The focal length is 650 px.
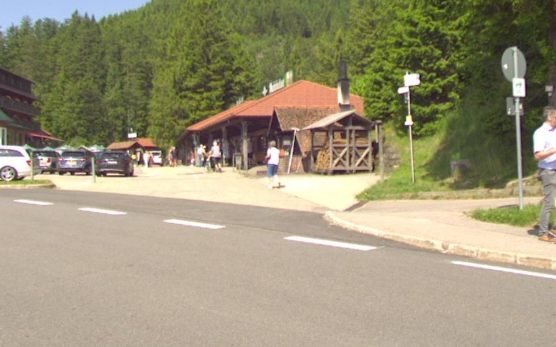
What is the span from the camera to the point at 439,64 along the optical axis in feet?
87.4

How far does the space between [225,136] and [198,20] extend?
37231 millimetres

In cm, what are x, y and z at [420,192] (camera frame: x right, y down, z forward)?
(379, 47, 1737)

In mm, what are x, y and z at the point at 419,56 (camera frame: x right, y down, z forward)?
(6075, -4898, 27691)

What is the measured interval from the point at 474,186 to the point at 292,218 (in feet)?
20.3

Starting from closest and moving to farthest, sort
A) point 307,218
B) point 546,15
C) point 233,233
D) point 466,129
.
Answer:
point 233,233 < point 307,218 < point 546,15 < point 466,129

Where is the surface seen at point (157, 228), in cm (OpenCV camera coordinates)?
(-199, 87, 1079)

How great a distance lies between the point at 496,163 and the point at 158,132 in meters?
62.3

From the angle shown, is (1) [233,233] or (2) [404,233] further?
(1) [233,233]

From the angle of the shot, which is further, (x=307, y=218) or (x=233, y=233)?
(x=307, y=218)

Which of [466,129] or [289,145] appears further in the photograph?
[289,145]

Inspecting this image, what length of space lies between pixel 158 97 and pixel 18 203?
63.9 metres

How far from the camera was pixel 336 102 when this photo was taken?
1473 inches

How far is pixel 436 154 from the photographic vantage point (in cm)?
2399

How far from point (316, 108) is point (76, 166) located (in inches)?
547

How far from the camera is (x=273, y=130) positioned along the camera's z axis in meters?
37.8

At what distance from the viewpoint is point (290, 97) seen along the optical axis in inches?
1634

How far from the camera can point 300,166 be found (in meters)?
35.3

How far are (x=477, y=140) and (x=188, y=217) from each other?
13104 mm

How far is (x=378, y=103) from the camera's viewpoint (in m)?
33.2

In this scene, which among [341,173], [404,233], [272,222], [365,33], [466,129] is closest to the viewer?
[404,233]

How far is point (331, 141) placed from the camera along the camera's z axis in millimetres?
29645

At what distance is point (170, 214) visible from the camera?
42.0 ft
